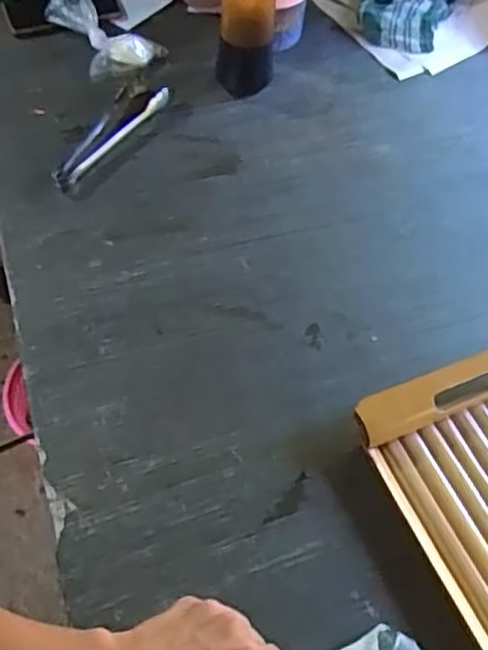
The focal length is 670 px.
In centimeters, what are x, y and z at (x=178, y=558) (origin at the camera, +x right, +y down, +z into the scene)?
(-5.4, 19.0, 57.0)

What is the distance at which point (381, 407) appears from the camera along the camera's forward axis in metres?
0.613

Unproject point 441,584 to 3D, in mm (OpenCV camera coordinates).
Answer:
(158, 207, 560)

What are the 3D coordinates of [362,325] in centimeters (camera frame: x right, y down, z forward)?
(12.3, -0.1, 70.3)

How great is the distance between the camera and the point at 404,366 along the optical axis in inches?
26.73

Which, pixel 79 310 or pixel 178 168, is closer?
pixel 79 310

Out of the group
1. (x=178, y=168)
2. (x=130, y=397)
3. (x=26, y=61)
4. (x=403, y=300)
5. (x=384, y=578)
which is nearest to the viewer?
(x=384, y=578)

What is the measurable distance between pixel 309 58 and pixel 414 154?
0.230 m

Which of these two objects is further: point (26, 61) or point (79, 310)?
point (26, 61)

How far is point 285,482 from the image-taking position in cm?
61.1

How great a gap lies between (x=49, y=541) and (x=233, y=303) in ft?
3.402

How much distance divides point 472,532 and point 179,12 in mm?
845

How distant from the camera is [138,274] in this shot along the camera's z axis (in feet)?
2.378

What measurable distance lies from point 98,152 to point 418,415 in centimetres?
48.7

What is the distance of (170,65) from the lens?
3.011 ft

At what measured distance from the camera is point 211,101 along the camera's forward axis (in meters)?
0.900

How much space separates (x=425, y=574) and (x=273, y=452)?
159mm

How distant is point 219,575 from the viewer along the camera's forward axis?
1.852 feet

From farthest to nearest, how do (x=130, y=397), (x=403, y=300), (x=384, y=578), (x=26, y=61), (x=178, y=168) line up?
(x=26, y=61) → (x=178, y=168) → (x=403, y=300) → (x=130, y=397) → (x=384, y=578)

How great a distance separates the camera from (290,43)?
0.958 metres

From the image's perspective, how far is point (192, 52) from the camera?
94.2 centimetres

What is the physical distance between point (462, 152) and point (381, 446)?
17.52 inches

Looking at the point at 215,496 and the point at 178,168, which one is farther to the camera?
the point at 178,168
